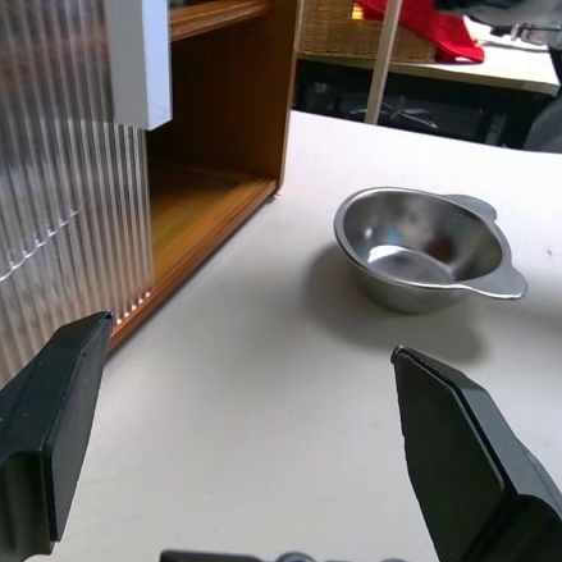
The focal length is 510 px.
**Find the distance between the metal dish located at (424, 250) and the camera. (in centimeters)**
37.3 centimeters.

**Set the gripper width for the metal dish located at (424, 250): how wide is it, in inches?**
4.1 inches.

